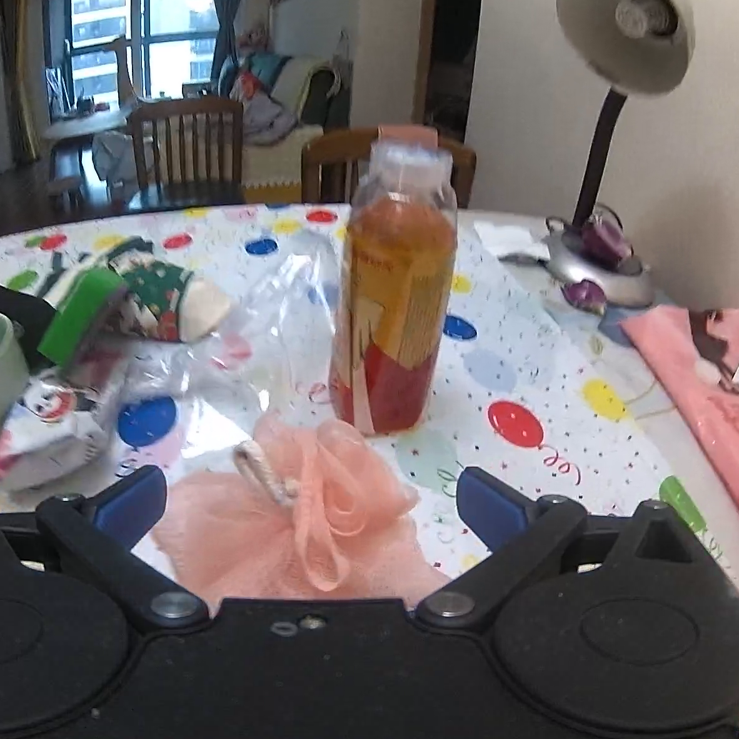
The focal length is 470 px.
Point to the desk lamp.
[606, 124]
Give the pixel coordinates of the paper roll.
I can't find the paper roll in this picture.
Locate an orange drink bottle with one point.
[399, 305]
